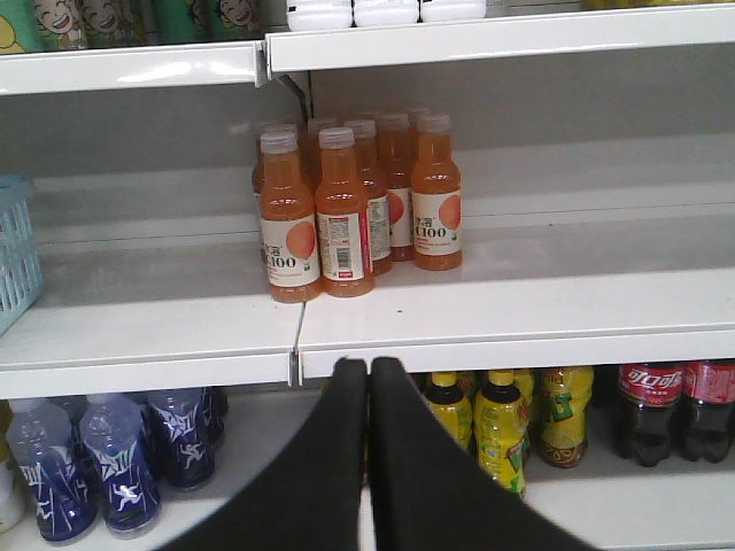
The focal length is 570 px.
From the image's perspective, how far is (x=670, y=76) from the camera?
0.814 m

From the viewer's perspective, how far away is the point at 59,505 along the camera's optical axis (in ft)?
2.366

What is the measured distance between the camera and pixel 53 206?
2.890ft

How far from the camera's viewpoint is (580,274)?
70.5 centimetres

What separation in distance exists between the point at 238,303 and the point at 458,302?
0.868 feet

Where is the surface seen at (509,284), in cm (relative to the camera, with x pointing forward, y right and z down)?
(69.4, 17.6, 3.1)

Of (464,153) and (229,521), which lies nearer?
(229,521)

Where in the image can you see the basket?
(15,247)

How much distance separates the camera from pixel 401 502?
0.223ft

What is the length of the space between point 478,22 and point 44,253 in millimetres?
756

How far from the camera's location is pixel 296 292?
677mm

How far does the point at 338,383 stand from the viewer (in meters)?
0.102

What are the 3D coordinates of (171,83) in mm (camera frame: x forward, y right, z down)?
(474, -161, -147)

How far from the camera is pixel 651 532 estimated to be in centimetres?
70.2

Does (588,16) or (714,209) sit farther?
(714,209)

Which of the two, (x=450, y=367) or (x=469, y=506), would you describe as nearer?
(x=469, y=506)

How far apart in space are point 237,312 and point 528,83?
52.2cm

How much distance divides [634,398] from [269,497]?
811 millimetres
